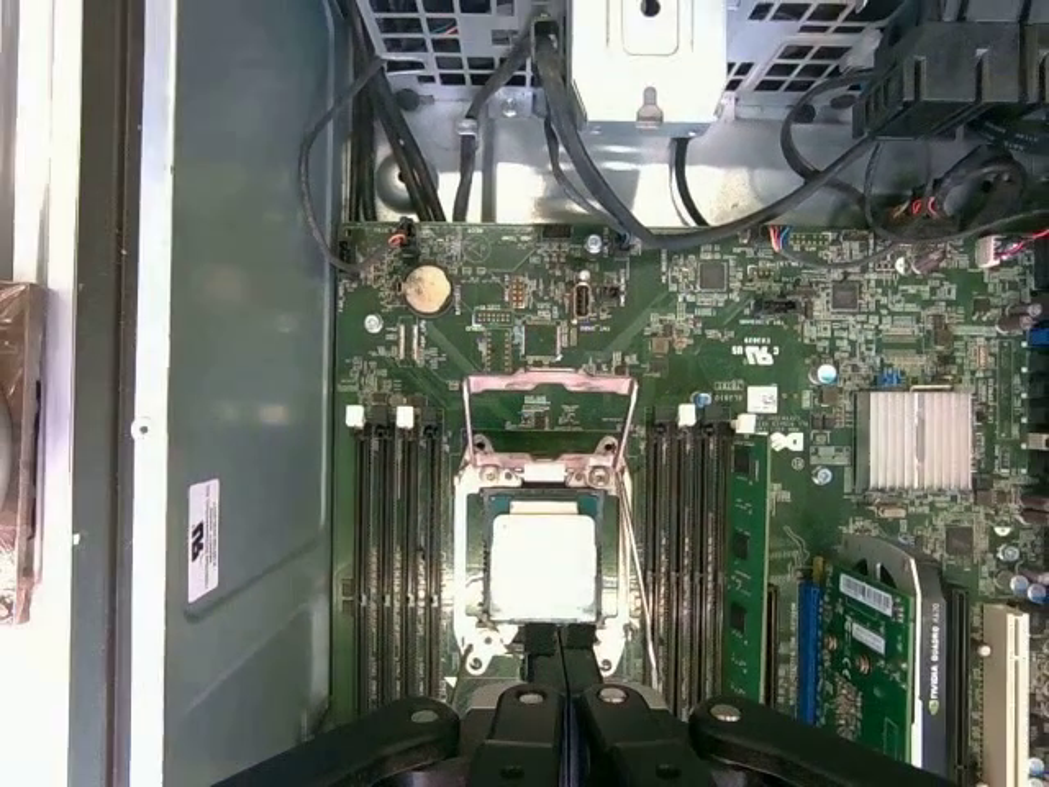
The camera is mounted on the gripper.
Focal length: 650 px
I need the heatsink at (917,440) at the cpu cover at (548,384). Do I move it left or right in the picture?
left
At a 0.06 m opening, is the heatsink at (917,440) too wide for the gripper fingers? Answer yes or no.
no
